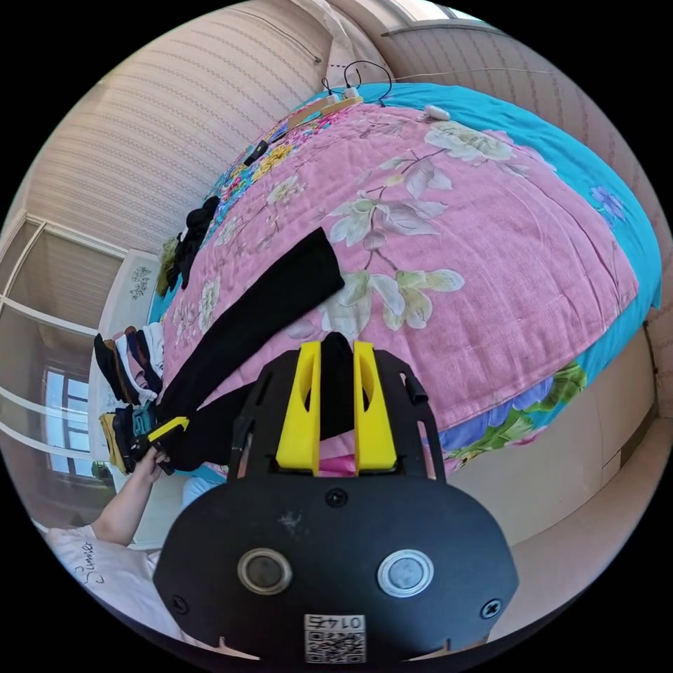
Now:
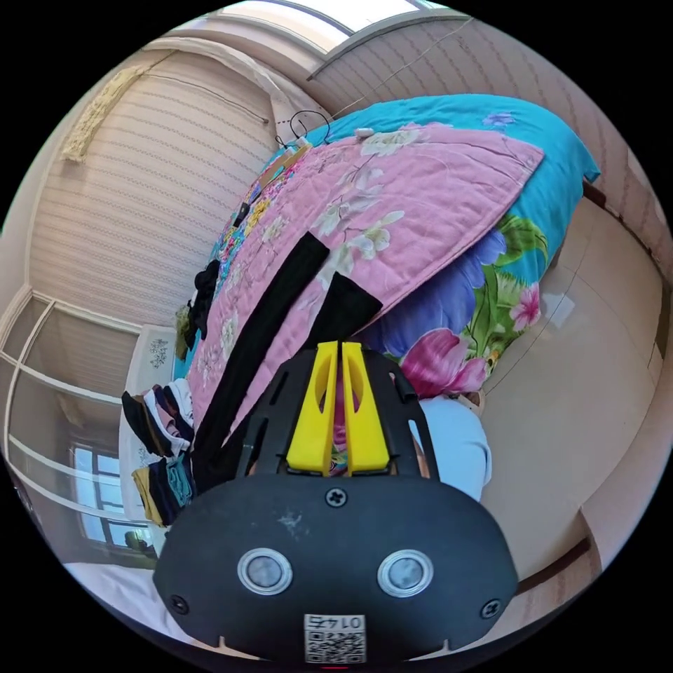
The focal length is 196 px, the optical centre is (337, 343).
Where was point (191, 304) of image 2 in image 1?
[180, 238]
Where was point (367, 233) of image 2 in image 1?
[402, 284]
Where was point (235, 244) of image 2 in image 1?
[239, 186]
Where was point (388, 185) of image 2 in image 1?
[452, 211]
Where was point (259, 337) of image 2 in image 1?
[236, 341]
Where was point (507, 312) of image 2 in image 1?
[504, 441]
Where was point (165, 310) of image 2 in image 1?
[155, 236]
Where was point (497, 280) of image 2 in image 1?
[515, 422]
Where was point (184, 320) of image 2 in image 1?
[170, 254]
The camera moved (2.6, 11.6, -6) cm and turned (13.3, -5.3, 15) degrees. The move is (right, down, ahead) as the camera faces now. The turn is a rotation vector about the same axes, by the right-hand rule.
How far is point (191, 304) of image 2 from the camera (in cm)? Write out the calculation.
Match in image 1: (180, 238)
Lens distortion: too large to triangulate
Estimated depth ≈ 122.5 cm
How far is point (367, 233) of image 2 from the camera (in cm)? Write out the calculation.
Match in image 1: (402, 284)
Lens distortion: too large to triangulate
Estimated depth ≈ 24.5 cm
